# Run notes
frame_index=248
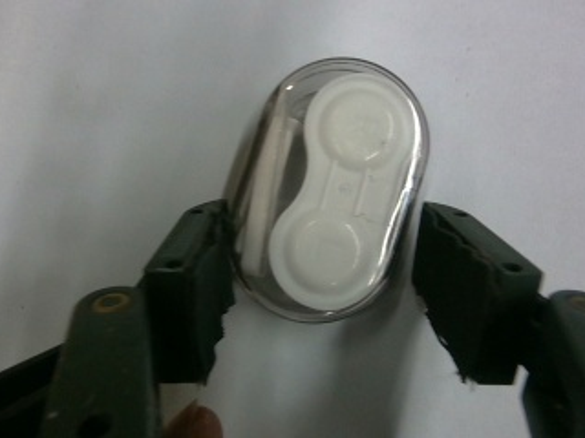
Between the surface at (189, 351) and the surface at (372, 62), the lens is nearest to the surface at (189, 351).
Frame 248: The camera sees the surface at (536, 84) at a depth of 11 cm.
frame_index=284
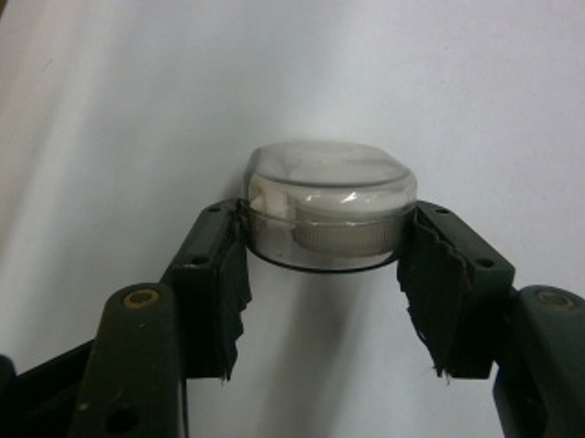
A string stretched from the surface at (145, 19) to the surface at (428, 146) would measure 12 cm.
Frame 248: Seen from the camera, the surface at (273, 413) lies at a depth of 10 cm.
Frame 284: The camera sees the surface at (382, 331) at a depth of 14 cm.
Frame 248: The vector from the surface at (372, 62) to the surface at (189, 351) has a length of 9 cm.
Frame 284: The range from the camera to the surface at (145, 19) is 15 cm.
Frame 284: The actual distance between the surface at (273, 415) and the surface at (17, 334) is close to 10 cm.
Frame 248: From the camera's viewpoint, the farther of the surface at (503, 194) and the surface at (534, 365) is the surface at (503, 194).
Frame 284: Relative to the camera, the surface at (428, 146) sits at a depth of 14 cm.
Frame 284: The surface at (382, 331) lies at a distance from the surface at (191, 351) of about 8 cm.
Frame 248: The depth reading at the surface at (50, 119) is 11 cm.
